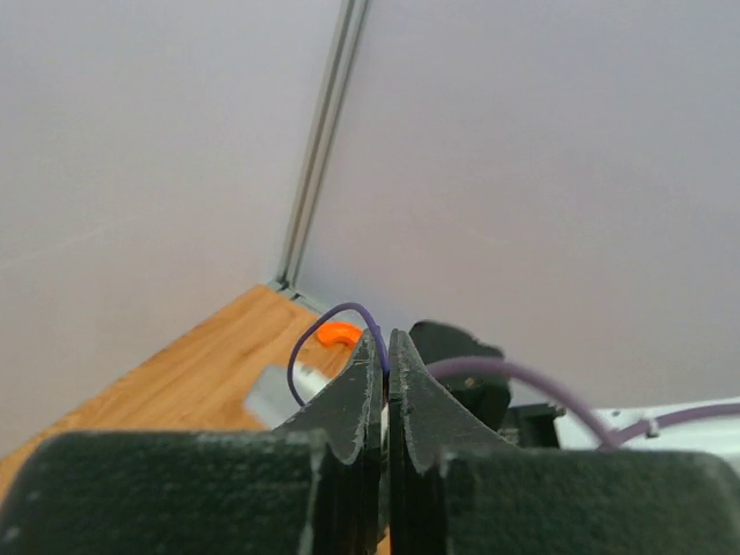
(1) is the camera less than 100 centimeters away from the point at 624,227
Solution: yes
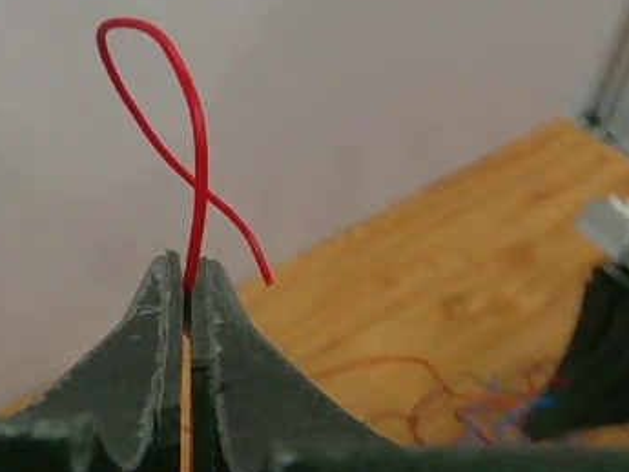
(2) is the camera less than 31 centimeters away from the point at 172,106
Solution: no
